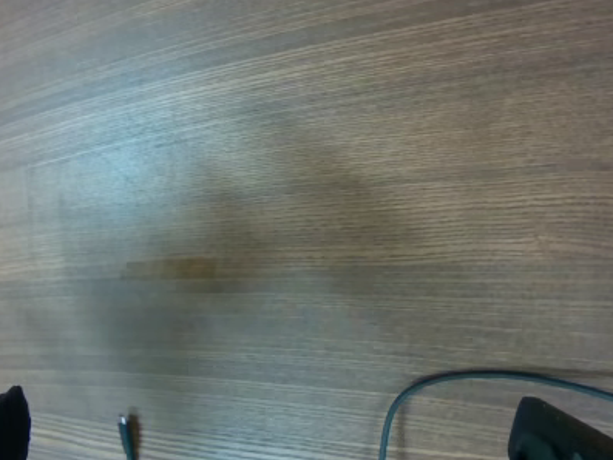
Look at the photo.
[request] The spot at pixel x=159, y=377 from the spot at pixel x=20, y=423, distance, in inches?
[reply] Approximately 12.3 inches.
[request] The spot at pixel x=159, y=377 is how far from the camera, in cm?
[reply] I'd estimate 38.4 centimeters.
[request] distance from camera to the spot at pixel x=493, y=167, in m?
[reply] Roughly 0.308 meters from the viewpoint.
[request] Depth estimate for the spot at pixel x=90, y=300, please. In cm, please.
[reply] I'd estimate 40.8 centimeters.
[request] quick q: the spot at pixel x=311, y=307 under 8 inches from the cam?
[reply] No
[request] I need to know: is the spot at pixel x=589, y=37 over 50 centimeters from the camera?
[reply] No
